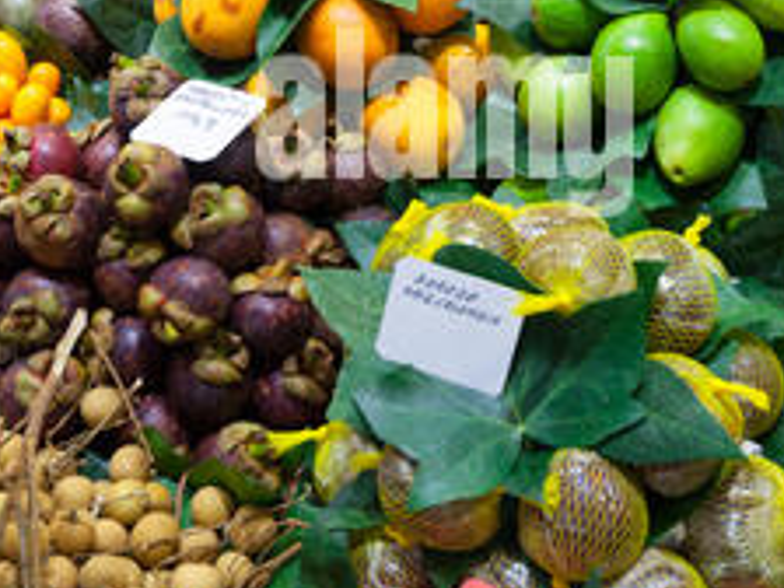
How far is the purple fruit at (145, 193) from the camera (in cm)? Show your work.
Endpoints: (145, 143), (145, 233)
Real size ≈ 13.1 cm
Size in pixels = 233 − 143 = 90 px
Focal length ≈ 1190 px
Depth = focal length × real size / size in pixels = 1190 × 13.1 / 90 = 173.2 cm
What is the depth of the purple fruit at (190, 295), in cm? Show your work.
Endpoints: (137, 299), (232, 299)
Real size ≈ 13.6 cm
Size in pixels = 232 − 137 = 95 px
Depth = focal length × real size / size in pixels = 1190 × 13.6 / 95 = 170.4 cm
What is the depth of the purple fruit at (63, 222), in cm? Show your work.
Endpoints: (57, 174), (57, 271)
Real size ≈ 14.1 cm
Size in pixels = 271 − 174 = 97 px
Depth = focal length × real size / size in pixels = 1190 × 14.1 / 97 = 173.0 cm
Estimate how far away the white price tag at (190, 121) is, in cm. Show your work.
Endpoints: (131, 140), (266, 100)
Real size ≈ 21.5 cm
Size in pixels = √((266 − 131)² + (140 − 100)²) = 141 px
Depth = focal length × real size / size in pixels = 1190 × 21.5 / 141 = 181.5 cm
